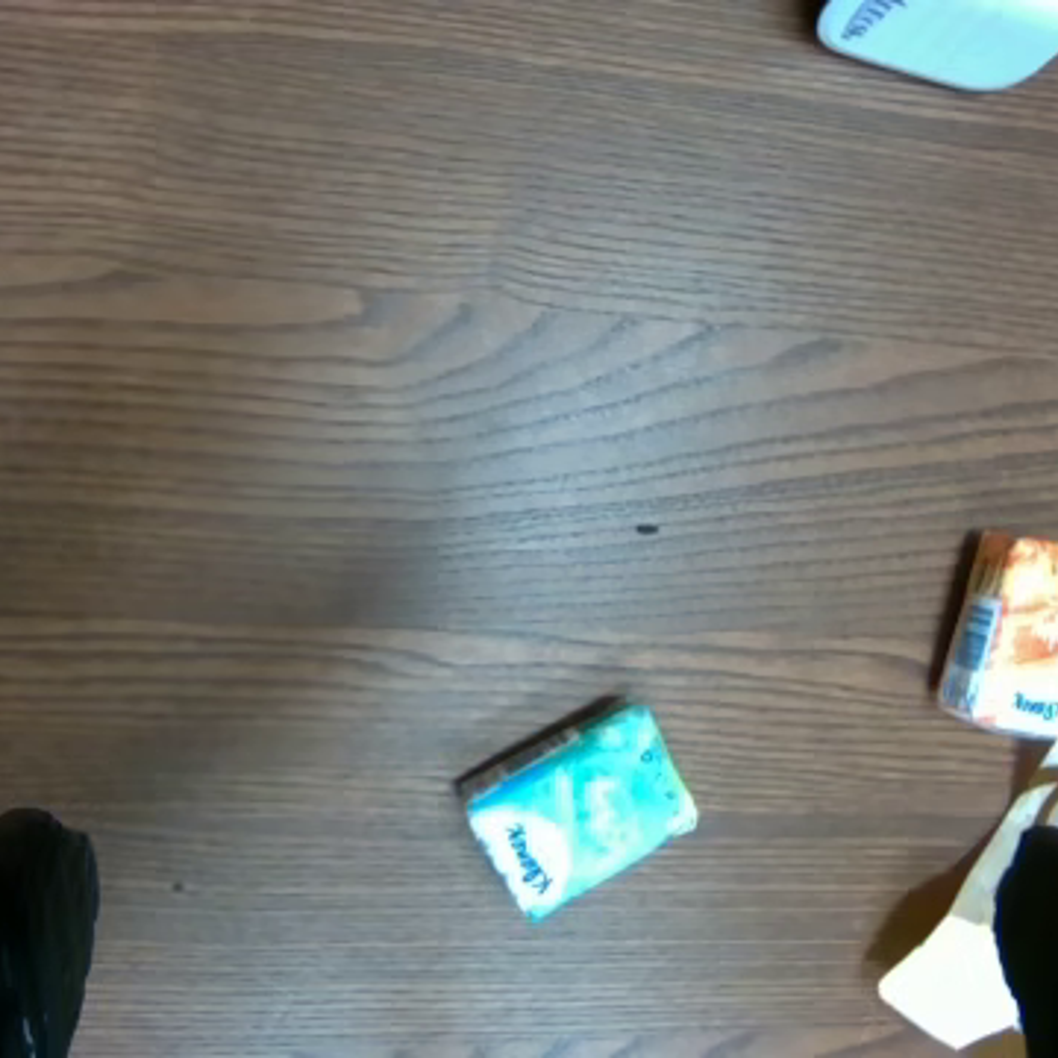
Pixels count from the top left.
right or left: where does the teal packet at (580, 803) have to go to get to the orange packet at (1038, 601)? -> Right
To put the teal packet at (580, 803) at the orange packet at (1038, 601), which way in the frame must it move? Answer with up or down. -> Up
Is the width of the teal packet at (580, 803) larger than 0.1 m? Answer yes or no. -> No
